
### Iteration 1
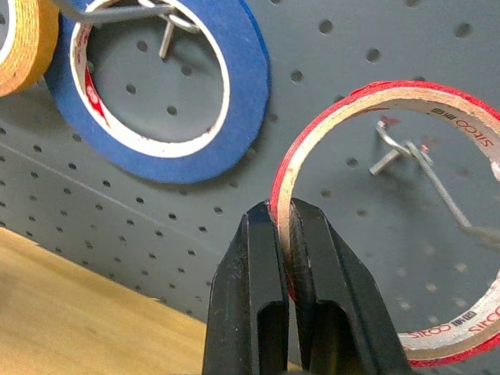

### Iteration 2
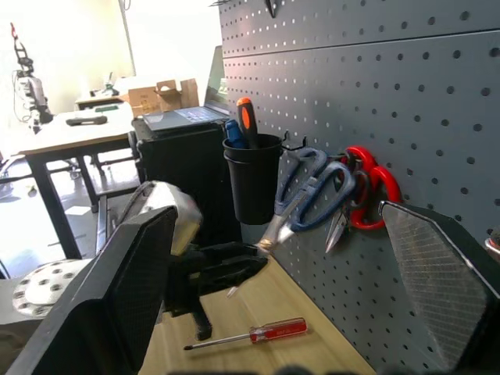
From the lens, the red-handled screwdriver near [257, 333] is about 442 mm away.
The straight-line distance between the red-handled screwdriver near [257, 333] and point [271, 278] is 135 mm.
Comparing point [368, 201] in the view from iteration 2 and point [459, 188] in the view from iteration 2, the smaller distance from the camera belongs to point [459, 188] in the view from iteration 2.
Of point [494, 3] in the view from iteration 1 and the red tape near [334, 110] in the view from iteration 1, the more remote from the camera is point [494, 3] in the view from iteration 1.
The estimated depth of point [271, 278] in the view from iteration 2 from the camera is 566 mm.
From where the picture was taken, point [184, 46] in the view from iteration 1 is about 153 mm away.
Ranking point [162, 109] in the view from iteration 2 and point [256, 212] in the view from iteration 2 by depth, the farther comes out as point [162, 109] in the view from iteration 2.
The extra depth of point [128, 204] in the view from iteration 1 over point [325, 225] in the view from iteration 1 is 141 mm.
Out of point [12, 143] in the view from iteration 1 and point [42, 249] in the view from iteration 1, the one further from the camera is point [42, 249] in the view from iteration 1.
